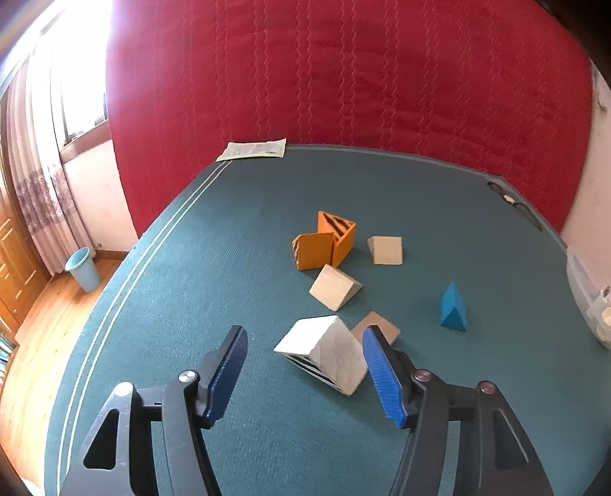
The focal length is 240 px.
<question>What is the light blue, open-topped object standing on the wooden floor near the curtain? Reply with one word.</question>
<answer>Bin</answer>
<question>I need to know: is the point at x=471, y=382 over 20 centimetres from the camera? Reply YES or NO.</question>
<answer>NO</answer>
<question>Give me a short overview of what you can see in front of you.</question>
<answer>Several small blocks, in plain wood, white, orange and blue, are scattered on a dark teal surface in front of your gripper's two fingers. A red quilted cloth hangs behind the table, with a slip of paper lying near its base. On the left there is a bright window, a curtain and a wooden floor.</answer>
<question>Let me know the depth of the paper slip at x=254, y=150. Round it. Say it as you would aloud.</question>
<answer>forty-six centimetres</answer>
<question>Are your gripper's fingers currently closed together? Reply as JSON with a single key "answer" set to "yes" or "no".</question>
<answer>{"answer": "no"}</answer>
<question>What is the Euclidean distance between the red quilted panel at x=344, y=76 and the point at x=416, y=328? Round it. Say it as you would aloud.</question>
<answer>fifty-three centimetres</answer>
